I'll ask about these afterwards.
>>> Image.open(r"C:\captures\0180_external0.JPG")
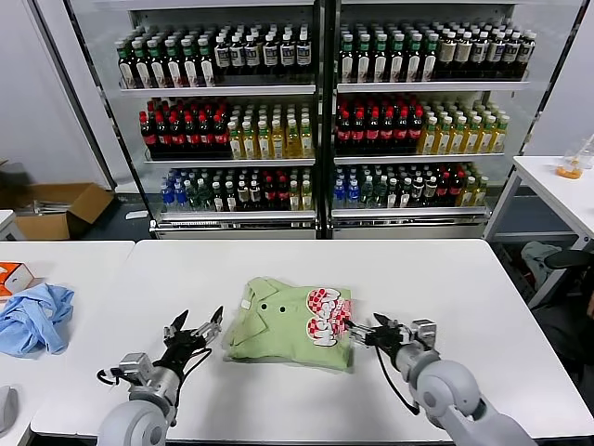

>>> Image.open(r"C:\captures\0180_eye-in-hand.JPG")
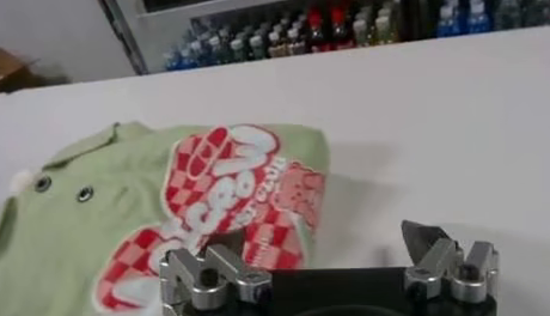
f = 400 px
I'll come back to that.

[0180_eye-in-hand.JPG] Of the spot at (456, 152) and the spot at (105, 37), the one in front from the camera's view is the spot at (456, 152).
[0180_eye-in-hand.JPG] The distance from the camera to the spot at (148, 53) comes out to 230.0 centimetres.
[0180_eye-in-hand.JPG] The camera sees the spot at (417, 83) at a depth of 35.5 centimetres.
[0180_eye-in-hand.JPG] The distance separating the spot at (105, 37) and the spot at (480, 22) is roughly 203.9 centimetres.
